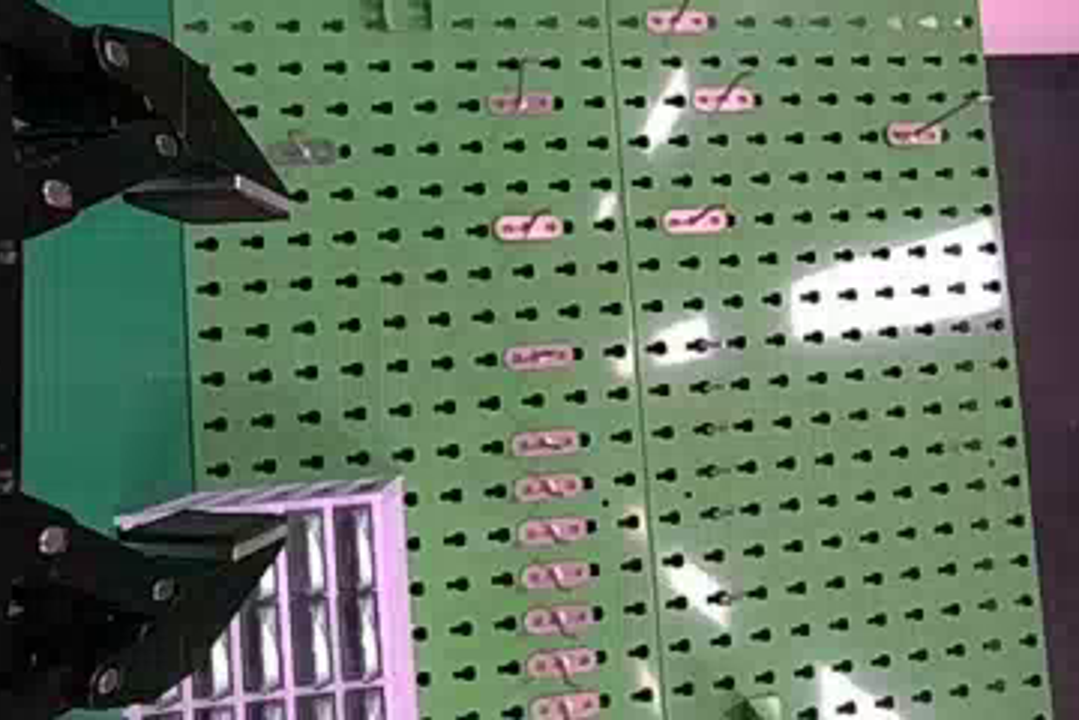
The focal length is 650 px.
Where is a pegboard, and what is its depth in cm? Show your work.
Position in the image: (732, 331)
Endpoints: (193, 360), (1014, 360)
Size in the image = 1014 − 193 = 821 px
Actual size ≈ 98.8 cm
Distance = focal length × actual size ÷ size in the image = 650 × 98.8 ÷ 821 = 78.2 cm
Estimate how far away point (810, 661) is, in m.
0.77
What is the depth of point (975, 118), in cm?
83.1
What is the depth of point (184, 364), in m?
0.69
